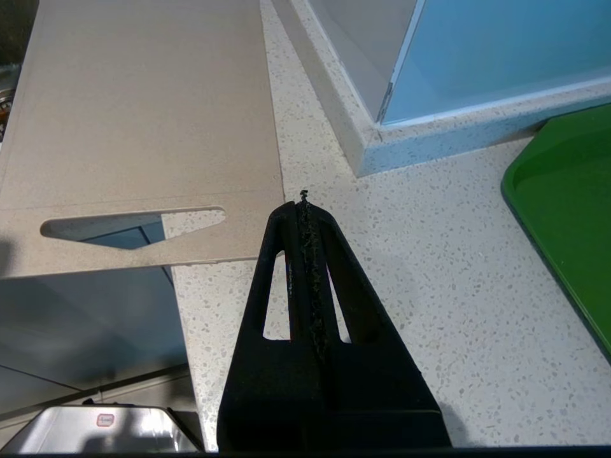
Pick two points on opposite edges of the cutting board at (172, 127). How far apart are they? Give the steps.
Physical span ≈ 24.5 cm
Opposite edges: (3, 140), (273, 120)
Span in pixels = √((273 - 3)² + (140 - 120)²) = 271 px
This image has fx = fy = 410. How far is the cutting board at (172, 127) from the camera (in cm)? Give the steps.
Distance = focal length × physical span / span in pixels = 410 × 24.5 / 271 = 37.1 cm
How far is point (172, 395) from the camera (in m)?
1.028
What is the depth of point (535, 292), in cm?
30.7
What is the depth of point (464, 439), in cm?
26.2
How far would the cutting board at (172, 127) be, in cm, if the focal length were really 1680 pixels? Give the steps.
Distance = focal length × physical span / span in pixels = 1680 × 24.5 / 271 = 151.9 cm
